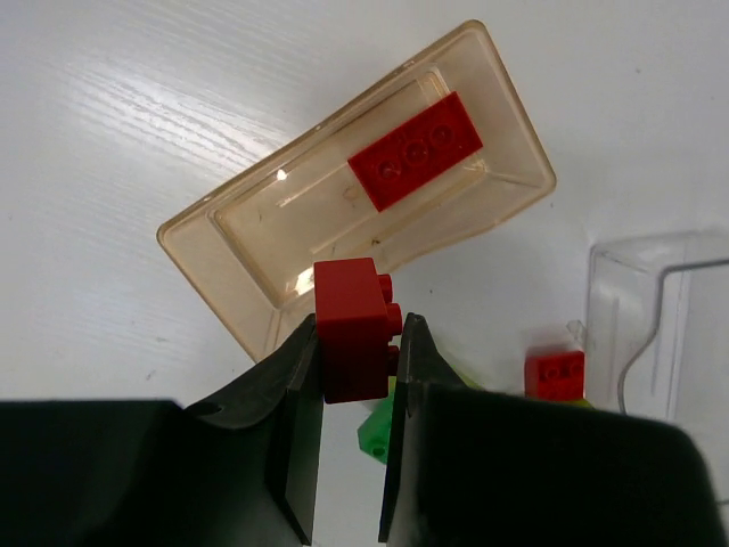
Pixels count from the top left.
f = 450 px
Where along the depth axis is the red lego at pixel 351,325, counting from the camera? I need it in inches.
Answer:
4.9 inches
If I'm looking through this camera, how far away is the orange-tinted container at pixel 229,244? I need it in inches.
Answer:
10.0 inches
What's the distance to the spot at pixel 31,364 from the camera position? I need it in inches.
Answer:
10.4 inches
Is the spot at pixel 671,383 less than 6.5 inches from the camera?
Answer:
Nope
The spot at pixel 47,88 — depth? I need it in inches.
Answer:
8.8 inches
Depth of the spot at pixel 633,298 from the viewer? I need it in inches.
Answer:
11.5 inches
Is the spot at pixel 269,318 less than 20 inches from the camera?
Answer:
Yep
